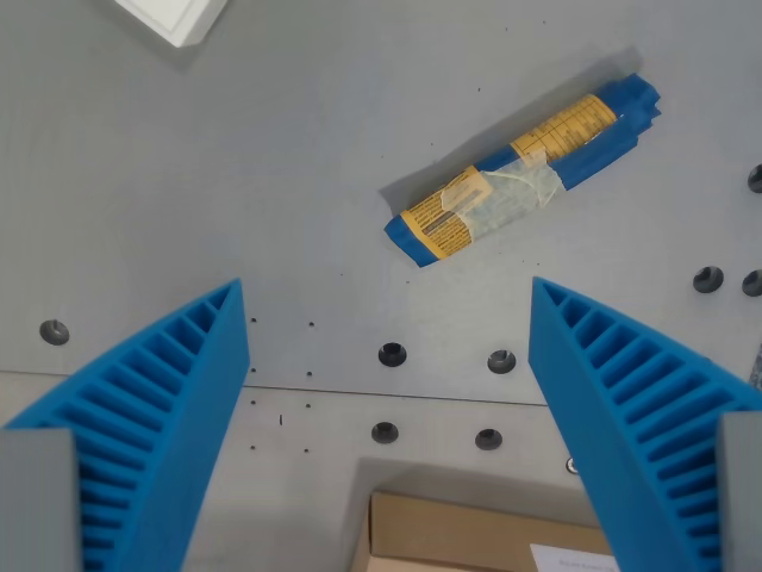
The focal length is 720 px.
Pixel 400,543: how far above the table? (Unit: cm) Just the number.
4.7

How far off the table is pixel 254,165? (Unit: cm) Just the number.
0.0

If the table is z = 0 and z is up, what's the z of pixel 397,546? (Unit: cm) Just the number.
5.0

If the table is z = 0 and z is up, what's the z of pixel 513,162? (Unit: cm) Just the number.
2.6

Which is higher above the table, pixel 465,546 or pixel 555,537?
pixel 465,546

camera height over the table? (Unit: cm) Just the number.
40.0

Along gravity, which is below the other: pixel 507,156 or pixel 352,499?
pixel 352,499

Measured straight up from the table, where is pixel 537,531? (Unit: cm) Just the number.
1.6

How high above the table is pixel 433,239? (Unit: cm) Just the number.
2.9

